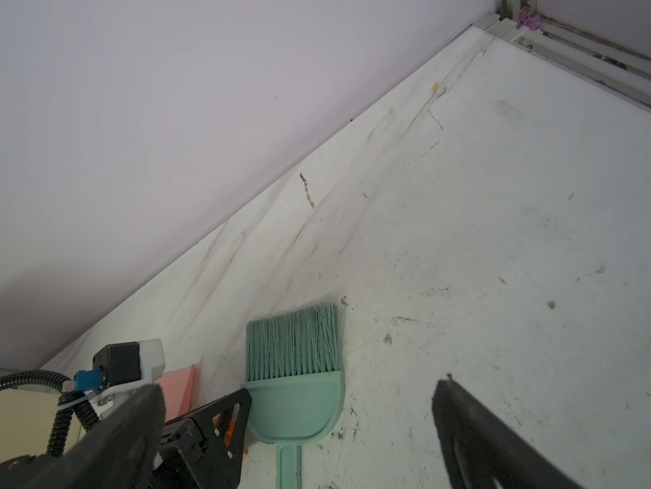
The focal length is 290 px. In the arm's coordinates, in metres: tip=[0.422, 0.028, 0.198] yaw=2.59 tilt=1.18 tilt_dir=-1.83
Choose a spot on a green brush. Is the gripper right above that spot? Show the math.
Green brush: pixel (295, 382)
Spot straight below the gripper: (433, 424)
Gap right in the image ≈ -0.117 m
Gap up in the image ≈ 0.038 m
Image right, in the arm's axes = (cos(yaw), sin(yaw)) = (cos(2.59), sin(2.59)) = (-0.852, 0.524)
Image up, in the arm's axes = (-sin(yaw), cos(yaw)) = (-0.524, -0.852)
Move = gap right × image right + gap up × image up = -0.117 × (-0.852, 0.524) + 0.038 × (-0.524, -0.852) = (0.080, -0.094) m
Goal = tip + move = (0.422, 0.028) + (0.080, -0.094) = (0.502, -0.066) m
Distance to move = √(0.080² + (-0.094)²) = 0.123 m
Lined up (within 0.02 m)? 0.123 ≥ 0.02, so no
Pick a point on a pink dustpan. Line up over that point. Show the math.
Pink dustpan: pixel (176, 382)
Spot straight below the gripper: (433, 424)
Gap right in the image ≈ -0.313 m
Gap up in the image ≈ 0.059 m
Image right, in the arm's axes = (cos(yaw), sin(yaw)) = (cos(2.59), sin(2.59)) = (-0.852, 0.524)
Image up, in the arm's axes = (-sin(yaw), cos(yaw)) = (-0.524, -0.852)
Move = gap right × image right + gap up × image up = -0.313 × (-0.852, 0.524) + 0.059 × (-0.524, -0.852) = (0.236, -0.214) m
Goal = tip + move = (0.422, 0.028) + (0.236, -0.214) = (0.658, -0.186) m
Distance to move = √(0.236² + (-0.214)²) = 0.319 m
Lined up before moving (within 0.02 m)? 0.319 ≥ 0.02, so no
